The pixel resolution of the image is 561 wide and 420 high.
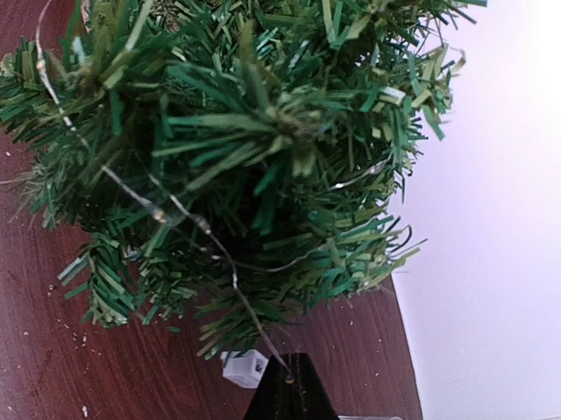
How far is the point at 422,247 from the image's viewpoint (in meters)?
0.520

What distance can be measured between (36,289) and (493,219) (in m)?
0.611

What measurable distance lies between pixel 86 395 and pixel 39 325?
6.7 centimetres

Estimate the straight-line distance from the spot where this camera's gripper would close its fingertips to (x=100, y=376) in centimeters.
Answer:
19.3

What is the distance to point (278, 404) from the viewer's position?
0.063 meters

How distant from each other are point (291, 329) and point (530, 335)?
0.444 metres

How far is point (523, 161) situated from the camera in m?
0.379

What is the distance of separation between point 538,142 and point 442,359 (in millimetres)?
449

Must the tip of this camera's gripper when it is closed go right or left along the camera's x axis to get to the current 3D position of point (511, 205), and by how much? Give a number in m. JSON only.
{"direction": "right", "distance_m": 0.380}

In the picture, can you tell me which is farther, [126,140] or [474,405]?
[474,405]

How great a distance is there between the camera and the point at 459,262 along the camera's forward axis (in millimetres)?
471

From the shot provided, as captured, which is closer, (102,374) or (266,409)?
(266,409)

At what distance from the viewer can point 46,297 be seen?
17.3 centimetres

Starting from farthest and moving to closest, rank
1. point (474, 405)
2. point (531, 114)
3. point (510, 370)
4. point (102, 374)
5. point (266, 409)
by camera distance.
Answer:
point (474, 405), point (510, 370), point (531, 114), point (102, 374), point (266, 409)

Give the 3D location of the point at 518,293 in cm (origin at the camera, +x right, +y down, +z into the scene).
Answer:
(40.8, 14.9, 39.3)

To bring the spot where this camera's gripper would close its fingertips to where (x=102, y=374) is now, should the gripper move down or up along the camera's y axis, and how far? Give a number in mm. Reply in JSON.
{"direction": "down", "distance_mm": 80}

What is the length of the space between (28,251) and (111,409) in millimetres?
144

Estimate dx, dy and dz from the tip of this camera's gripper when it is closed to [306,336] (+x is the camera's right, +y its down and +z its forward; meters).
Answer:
(0.025, 0.105, 0.253)

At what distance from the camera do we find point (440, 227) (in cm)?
49.4

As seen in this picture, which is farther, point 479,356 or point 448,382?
point 448,382

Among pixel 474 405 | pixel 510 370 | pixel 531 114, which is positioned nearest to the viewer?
pixel 531 114

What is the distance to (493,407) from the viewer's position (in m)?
0.404

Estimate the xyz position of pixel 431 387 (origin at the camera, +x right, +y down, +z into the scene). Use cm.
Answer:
(31.6, 38.6, 50.5)

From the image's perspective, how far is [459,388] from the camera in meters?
0.460

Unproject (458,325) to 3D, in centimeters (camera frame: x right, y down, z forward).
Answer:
(33.3, 22.4, 47.1)

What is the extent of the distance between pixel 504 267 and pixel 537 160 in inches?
7.55

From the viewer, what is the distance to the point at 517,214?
0.394 m
